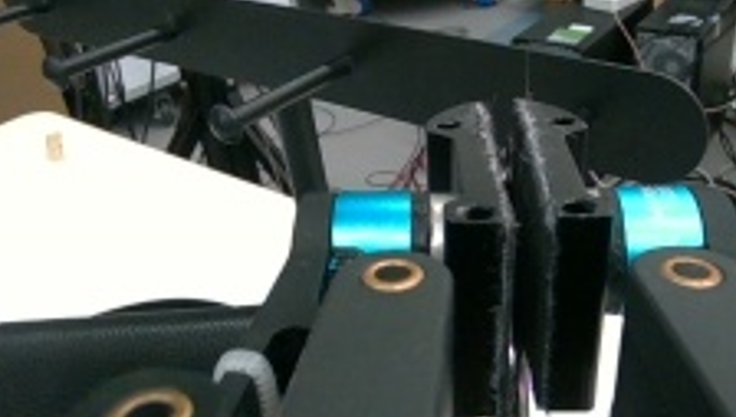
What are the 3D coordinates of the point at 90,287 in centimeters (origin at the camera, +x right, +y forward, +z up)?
(-16.0, 43.5, -4.6)

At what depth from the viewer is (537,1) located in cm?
266.4

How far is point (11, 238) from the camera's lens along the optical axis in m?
0.496

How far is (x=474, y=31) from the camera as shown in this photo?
97.64 inches

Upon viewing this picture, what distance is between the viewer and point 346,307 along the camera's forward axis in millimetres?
71

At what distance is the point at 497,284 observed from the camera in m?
0.088

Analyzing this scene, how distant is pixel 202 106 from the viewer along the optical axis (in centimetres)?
143.0

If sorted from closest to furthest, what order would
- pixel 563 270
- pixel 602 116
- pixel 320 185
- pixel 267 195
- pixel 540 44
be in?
pixel 563 270, pixel 602 116, pixel 320 185, pixel 267 195, pixel 540 44

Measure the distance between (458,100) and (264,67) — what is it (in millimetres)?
62

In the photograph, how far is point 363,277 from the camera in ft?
0.247

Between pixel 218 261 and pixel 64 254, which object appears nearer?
pixel 218 261

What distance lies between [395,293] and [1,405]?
0.793 ft

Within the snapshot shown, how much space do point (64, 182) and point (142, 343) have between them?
0.342 meters

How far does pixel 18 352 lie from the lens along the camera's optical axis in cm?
26.2

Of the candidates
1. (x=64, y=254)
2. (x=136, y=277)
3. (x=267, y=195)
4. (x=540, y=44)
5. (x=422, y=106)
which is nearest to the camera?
(x=422, y=106)

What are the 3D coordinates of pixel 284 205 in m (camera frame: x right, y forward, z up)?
(-0.055, 0.492, 0.002)

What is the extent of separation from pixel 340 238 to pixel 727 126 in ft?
6.181

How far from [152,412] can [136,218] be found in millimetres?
454

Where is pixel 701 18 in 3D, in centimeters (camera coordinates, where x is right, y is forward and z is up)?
(73.0, 149.1, 41.8)

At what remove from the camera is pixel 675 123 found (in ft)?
0.448

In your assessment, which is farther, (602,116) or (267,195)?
(267,195)
